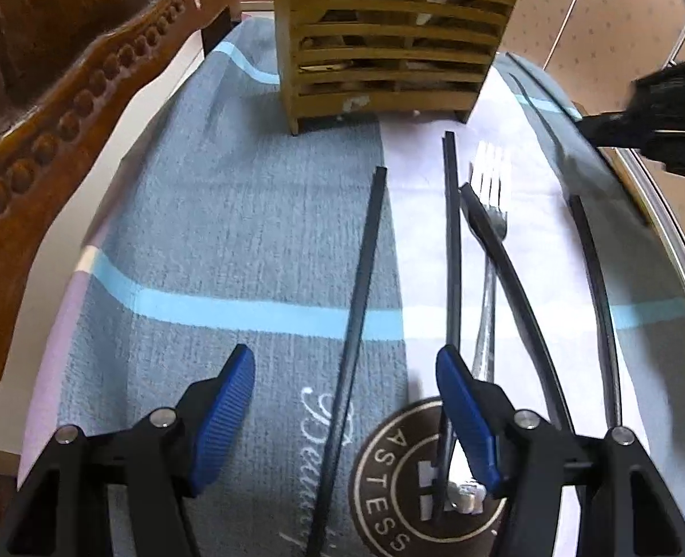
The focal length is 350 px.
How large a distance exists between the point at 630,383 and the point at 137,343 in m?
0.256

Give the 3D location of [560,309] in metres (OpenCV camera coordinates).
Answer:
(0.119, 0.018, 0.166)

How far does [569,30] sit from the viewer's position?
0.666 metres

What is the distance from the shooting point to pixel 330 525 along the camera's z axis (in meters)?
0.111

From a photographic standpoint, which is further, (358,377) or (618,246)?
(618,246)

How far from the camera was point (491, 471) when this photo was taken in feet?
0.215

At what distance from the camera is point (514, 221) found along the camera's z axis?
197 mm

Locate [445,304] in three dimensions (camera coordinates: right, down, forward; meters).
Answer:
(0.050, 0.013, 0.166)

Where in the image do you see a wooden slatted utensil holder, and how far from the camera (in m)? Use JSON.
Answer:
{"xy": [390, 39], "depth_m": 0.172}

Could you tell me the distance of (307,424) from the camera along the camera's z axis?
5.22 inches

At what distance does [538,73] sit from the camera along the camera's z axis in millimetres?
295

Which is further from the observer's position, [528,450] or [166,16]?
[166,16]

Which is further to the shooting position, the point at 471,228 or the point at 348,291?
the point at 471,228

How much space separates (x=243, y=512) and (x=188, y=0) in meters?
0.280

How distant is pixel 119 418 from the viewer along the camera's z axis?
0.360 ft

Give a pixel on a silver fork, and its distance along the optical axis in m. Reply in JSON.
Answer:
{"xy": [498, 223], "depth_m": 0.194}

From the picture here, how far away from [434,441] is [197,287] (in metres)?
0.127

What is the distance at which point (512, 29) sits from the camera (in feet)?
3.126

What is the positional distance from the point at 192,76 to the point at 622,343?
339mm
